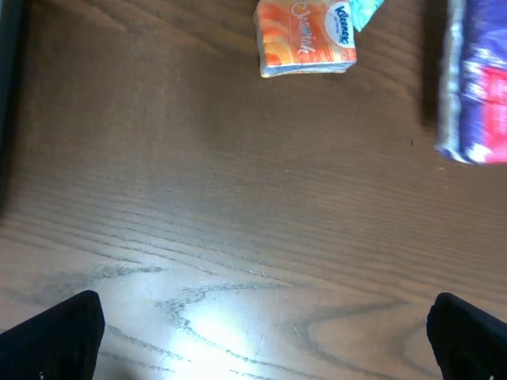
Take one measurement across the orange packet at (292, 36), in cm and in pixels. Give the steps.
Actual size ~ 7.0 cm
Edge pixels: (258, 39), (353, 33)
Size in the image = sqrt((353 - 258)**2 + (39 - 33)**2) = 95 px
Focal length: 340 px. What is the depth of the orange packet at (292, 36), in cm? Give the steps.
Depth = focal length * actual size / size in the image = 340 * 7.0 / 95 = 25.1 cm
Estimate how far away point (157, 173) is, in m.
0.28
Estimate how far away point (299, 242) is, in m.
0.30
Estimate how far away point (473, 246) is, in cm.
33.0
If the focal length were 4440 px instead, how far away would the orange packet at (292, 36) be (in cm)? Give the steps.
Depth = focal length * actual size / size in the image = 4440 * 7.0 / 95 = 327.2 cm
